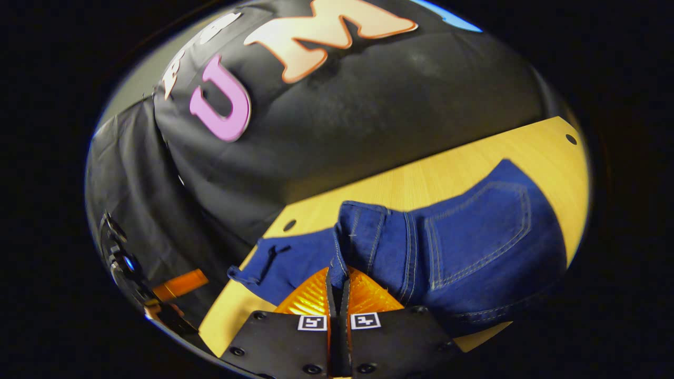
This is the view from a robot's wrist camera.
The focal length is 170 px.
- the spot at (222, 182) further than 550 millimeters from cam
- No
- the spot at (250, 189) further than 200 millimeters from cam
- Yes
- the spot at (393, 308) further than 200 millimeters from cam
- No
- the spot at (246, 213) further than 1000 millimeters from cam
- No
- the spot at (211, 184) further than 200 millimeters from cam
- Yes
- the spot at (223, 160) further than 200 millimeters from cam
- Yes
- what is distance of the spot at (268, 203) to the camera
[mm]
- 473 millimeters
